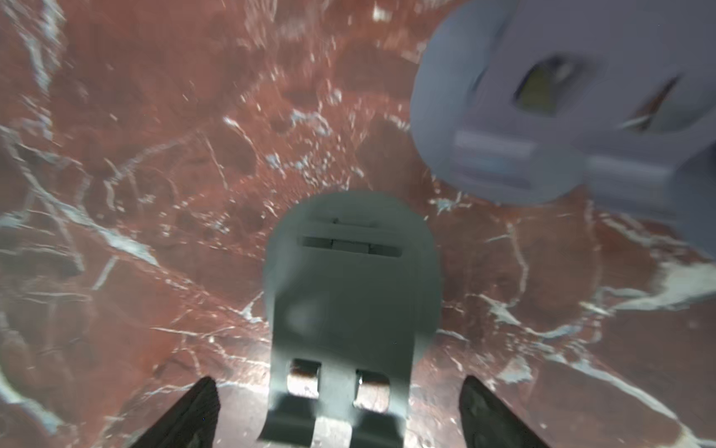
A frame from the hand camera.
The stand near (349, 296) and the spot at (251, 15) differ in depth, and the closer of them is the stand near (349, 296).
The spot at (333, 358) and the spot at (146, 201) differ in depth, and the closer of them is the spot at (333, 358).
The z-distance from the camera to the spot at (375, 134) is 13.1 cm.
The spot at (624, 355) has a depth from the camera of 12.7 cm.
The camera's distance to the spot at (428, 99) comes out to 13.0 cm.
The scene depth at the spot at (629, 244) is 12.7 cm.
